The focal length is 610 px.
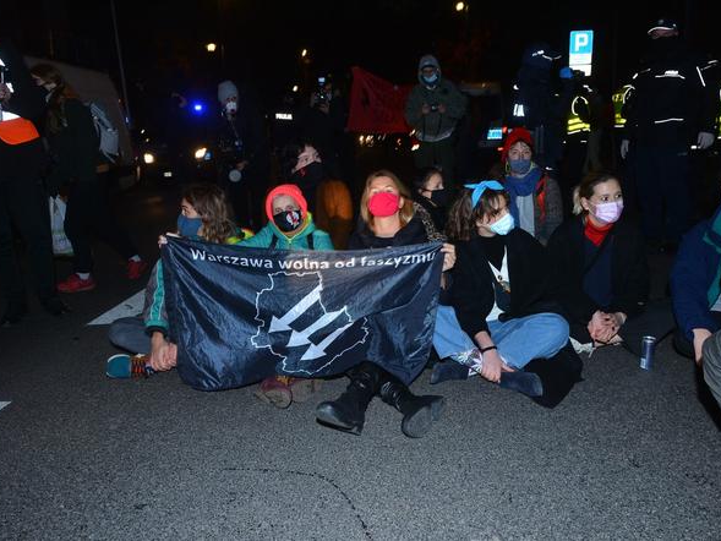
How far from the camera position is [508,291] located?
3746mm

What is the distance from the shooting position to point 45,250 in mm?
5235

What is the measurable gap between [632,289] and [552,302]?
0.61 m

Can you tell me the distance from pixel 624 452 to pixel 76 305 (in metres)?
4.92

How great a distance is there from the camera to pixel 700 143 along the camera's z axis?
6274mm

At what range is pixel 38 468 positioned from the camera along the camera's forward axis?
2927 millimetres

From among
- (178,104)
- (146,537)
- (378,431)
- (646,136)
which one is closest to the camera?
(146,537)

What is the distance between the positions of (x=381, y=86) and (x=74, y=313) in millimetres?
9284

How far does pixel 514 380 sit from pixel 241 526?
1.70 m

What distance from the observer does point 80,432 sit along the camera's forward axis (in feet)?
10.7

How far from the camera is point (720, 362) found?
2.17 meters

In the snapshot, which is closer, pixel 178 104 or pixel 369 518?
pixel 369 518

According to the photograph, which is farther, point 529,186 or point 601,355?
point 529,186

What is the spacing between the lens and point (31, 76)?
498 centimetres

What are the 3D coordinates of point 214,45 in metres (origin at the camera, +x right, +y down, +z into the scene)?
(-8.04, -12.41, 33.55)

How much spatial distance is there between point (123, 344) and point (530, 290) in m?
2.69

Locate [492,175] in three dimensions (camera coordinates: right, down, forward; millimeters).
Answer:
(1133, -813, 5173)

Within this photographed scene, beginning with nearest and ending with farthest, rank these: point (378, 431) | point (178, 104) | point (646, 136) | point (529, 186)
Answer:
point (378, 431)
point (529, 186)
point (646, 136)
point (178, 104)

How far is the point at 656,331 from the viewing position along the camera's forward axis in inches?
148

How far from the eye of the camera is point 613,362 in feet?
12.8

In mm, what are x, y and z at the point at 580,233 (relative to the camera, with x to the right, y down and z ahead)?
(1455, -247, 3979)

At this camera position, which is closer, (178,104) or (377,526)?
(377,526)

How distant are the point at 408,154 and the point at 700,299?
28.2 metres
